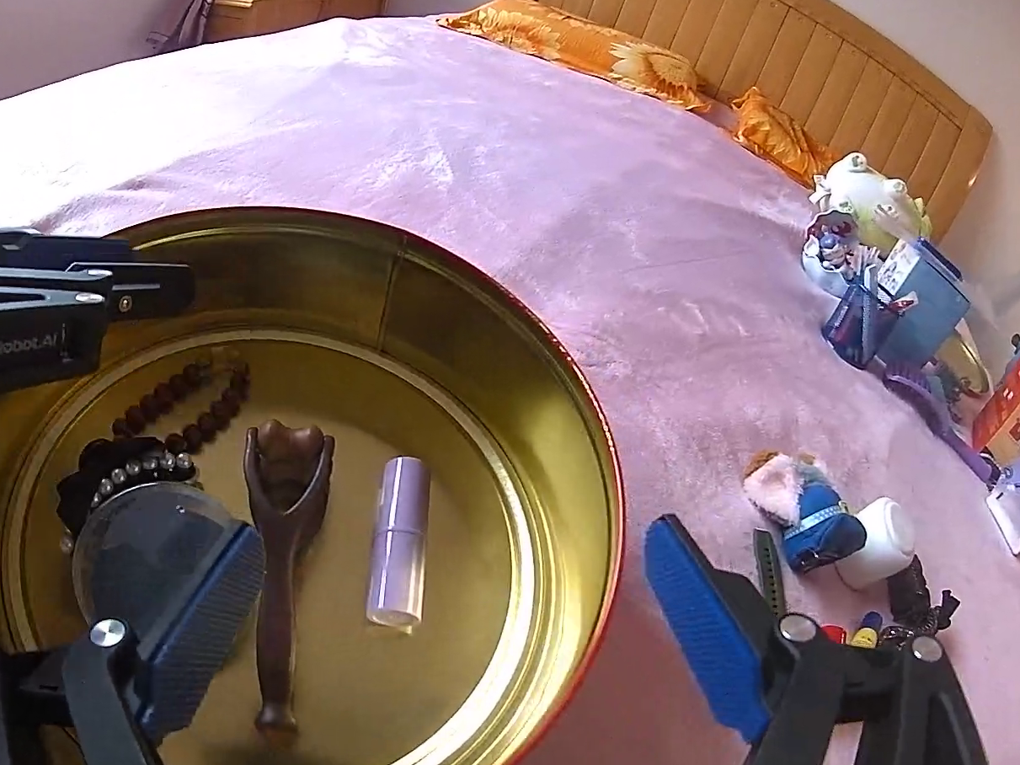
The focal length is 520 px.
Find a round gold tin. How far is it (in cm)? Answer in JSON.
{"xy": [452, 294], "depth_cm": 25.4}
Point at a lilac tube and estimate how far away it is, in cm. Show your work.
Location: (399, 542)
Edge pixels: (373, 542), (424, 545)
Span in the image = √((424 − 373)² + (545 − 542)²) = 51 px
Real span ≈ 2.2 cm
Distance = focal length × real span / span in the image = 520 × 2.2 / 51 = 22.4 cm
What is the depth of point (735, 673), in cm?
7.3
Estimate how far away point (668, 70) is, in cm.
112.8
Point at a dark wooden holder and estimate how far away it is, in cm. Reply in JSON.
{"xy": [279, 547], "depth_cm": 17.8}
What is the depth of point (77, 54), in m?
1.185
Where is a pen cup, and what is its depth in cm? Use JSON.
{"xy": [865, 319], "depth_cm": 49.0}
